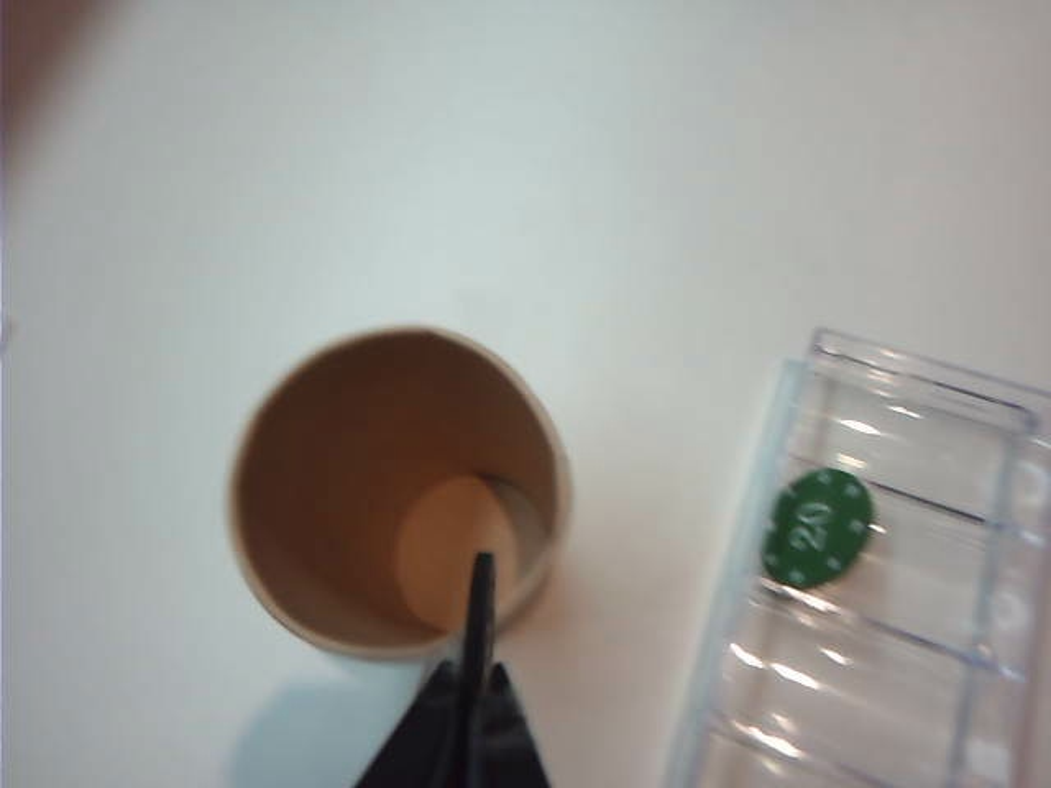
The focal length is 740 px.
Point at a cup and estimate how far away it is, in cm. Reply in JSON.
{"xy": [403, 455], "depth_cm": 21.3}
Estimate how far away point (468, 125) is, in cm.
32.0
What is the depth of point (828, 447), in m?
0.25
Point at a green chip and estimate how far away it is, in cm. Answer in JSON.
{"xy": [823, 513], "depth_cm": 22.1}
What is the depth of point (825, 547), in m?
0.22
